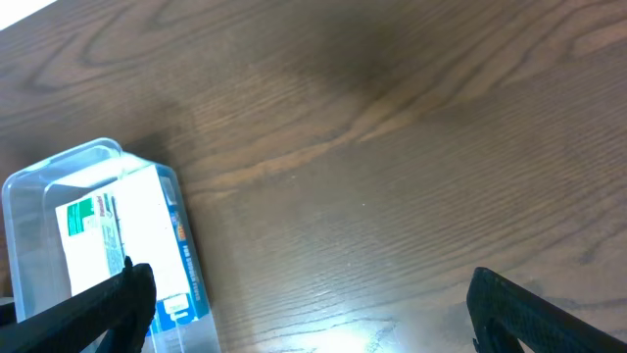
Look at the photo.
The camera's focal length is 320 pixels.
How far is pixel (166, 247) from where the picture was taken, in inches? 12.9
In this picture, how far from the camera is pixel (115, 236), in inches? 12.9
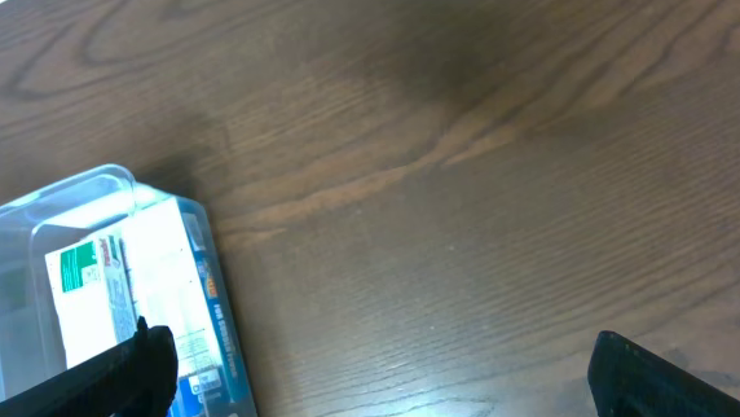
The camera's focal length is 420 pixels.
How far is pixel (522, 175) from where the picture was taken, in inches? 12.6
In this picture, how far from the camera is pixel (375, 188), in inches? 13.5
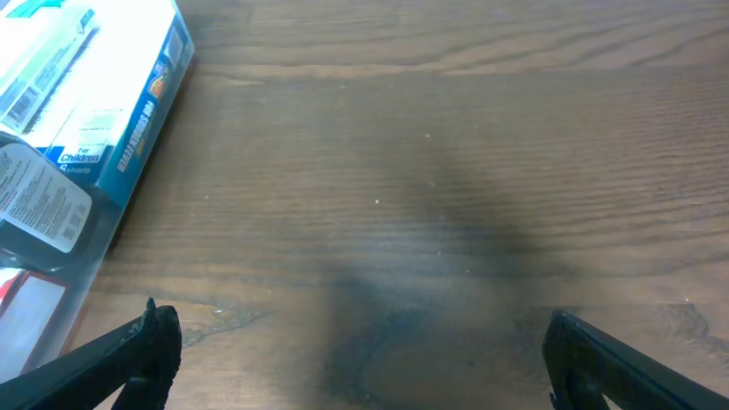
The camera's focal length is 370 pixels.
How far is pixel (471, 84) from where the picture was taken, in inches? 10.9
In this picture, how far from the camera is pixel (505, 108), in inches? 10.3
